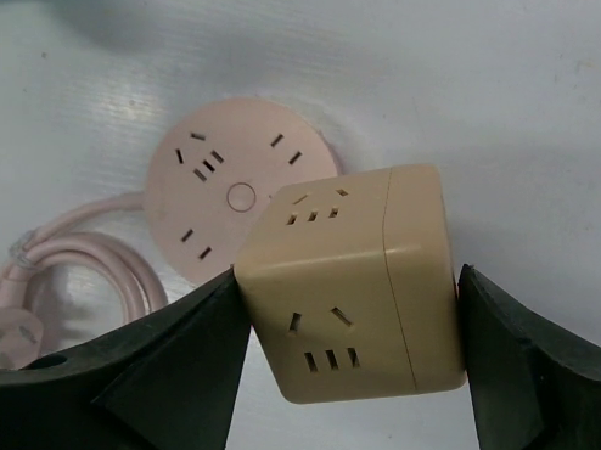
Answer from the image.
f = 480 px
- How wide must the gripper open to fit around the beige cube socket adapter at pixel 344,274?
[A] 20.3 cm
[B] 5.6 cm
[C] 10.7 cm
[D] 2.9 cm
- B
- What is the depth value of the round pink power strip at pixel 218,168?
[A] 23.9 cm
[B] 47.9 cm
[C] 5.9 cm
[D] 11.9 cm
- A
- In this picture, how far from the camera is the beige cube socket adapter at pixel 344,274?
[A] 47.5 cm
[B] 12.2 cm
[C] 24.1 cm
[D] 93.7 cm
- B
